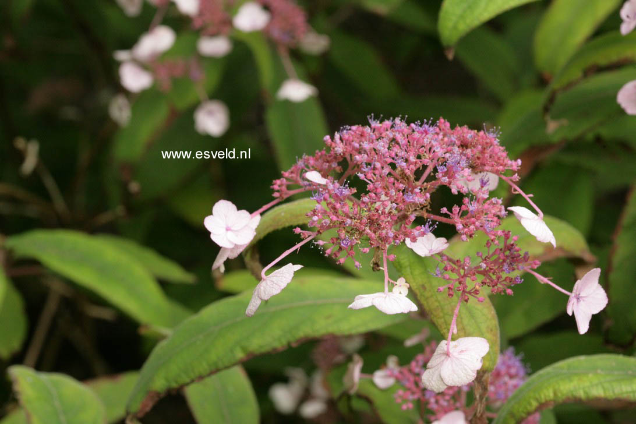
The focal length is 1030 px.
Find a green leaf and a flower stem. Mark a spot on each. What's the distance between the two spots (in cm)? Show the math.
Green leaf: pixel (254, 332), depth ≈ 47.0 cm
Flower stem: pixel (285, 254), depth ≈ 39.9 cm
Difference across the image ≈ 4.2 cm
Depth difference = 47.0 − 39.9 = 7.1 cm
Distance = √(difference across the image² + depth difference²) = √(4.2² + 7.1²) = 8.2 cm
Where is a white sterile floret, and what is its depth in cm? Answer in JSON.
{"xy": [455, 363], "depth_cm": 38.0}
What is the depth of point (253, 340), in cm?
46.4
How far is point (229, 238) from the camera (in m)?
0.409
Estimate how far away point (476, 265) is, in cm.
40.4
